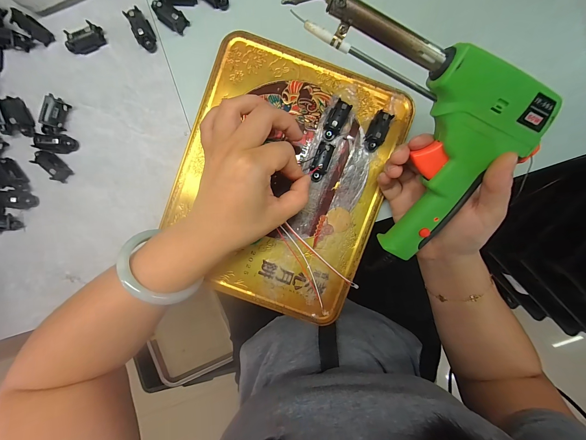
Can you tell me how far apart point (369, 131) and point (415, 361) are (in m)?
0.330

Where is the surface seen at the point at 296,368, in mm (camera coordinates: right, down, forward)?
(5, 199, 336)

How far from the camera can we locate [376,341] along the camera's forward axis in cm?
35.3

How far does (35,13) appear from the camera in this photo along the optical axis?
0.795 ft

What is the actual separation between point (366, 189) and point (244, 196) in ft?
0.413

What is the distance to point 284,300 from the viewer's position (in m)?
0.247

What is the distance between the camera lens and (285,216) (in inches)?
7.91

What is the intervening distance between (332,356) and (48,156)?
38.2 centimetres

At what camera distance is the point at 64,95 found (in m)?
0.249

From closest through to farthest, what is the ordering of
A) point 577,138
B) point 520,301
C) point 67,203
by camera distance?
point 67,203 < point 577,138 < point 520,301

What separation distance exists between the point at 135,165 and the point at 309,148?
0.176 meters

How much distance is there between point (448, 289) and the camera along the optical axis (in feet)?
0.833

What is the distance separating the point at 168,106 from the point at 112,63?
69 mm

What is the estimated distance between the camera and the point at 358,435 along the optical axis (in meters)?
0.216

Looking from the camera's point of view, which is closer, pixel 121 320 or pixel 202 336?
pixel 121 320

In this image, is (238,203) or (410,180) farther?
(410,180)

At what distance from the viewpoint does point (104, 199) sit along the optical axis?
25.6 centimetres

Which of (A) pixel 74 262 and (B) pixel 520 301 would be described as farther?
(B) pixel 520 301

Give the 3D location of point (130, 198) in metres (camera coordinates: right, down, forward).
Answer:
(-0.165, -0.022, 0.255)

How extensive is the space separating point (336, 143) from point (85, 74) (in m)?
0.257

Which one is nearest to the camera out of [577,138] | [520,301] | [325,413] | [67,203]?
[325,413]

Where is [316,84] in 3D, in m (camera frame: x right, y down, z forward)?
(0.022, -0.127, 0.237)

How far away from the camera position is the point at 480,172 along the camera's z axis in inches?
7.27
